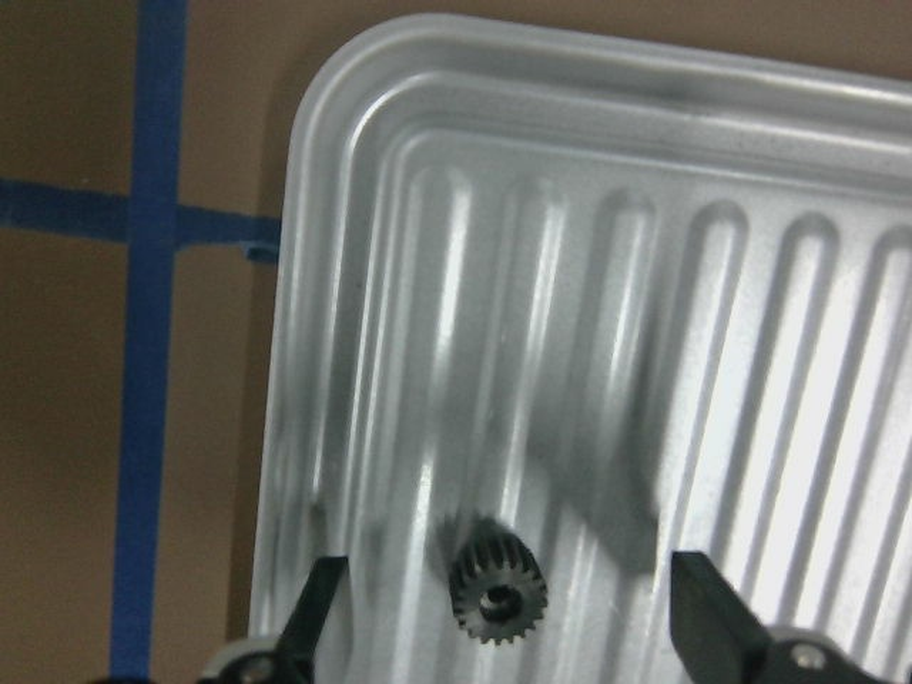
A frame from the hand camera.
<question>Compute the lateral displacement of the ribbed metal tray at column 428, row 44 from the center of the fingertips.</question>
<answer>Left: 0.018m.</answer>
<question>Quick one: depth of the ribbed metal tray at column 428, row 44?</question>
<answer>~0.127m.</answer>
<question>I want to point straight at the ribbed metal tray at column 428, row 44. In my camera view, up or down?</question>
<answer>Up.</answer>
